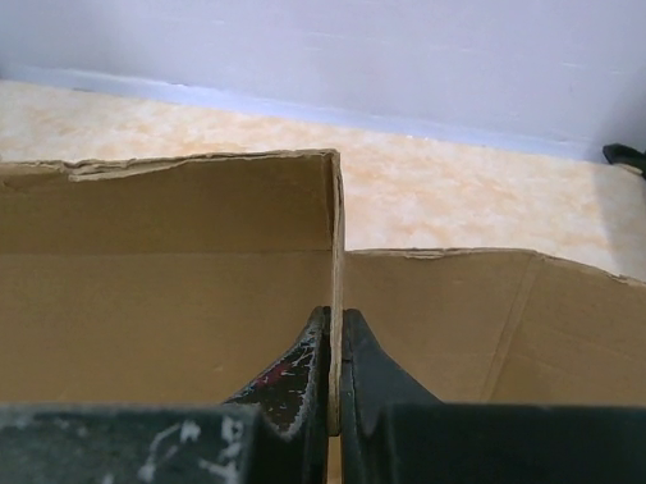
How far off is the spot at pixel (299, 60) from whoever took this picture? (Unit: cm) 57.8 centimetres
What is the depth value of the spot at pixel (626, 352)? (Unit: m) 0.168 metres
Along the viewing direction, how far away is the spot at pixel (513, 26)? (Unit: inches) 19.2 inches
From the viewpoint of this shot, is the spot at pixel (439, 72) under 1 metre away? yes
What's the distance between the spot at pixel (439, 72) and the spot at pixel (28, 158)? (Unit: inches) 17.4 inches
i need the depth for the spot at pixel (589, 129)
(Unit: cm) 52.8 centimetres
